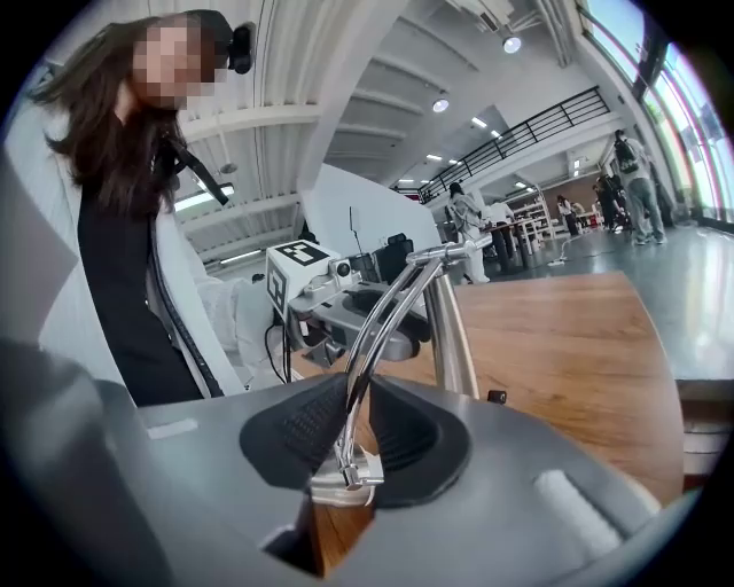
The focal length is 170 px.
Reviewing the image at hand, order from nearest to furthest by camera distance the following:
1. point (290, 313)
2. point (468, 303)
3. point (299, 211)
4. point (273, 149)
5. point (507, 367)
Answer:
point (290, 313) → point (507, 367) → point (468, 303) → point (273, 149) → point (299, 211)

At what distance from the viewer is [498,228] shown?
2.177 meters

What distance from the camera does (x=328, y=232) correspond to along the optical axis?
297.5cm

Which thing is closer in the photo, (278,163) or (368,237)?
(278,163)

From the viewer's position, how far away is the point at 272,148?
5.603 feet

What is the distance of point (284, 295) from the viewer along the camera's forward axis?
0.602 feet

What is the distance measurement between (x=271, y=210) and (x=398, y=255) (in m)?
2.636

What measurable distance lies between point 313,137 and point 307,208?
4.100 feet

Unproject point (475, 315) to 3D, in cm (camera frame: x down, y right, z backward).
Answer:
(9.0, 37.8, -52.7)

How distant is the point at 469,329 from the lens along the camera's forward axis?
457mm

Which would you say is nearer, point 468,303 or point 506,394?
point 506,394

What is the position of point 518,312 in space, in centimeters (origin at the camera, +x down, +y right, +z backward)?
(7.0, 47.4, -42.5)

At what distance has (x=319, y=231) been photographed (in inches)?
111.20

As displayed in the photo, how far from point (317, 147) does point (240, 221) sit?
2532 mm

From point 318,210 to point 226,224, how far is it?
2083 millimetres

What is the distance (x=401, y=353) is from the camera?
128 mm

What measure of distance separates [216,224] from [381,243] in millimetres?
3403

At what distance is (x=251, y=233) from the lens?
154.78 inches

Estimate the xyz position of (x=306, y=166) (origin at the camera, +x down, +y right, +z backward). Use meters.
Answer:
(-1.750, -0.817, -2.102)

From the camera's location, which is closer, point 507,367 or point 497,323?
point 507,367

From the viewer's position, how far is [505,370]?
0.825 ft

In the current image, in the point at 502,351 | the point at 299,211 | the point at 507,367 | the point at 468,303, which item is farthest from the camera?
the point at 299,211

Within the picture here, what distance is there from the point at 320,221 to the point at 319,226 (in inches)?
4.06
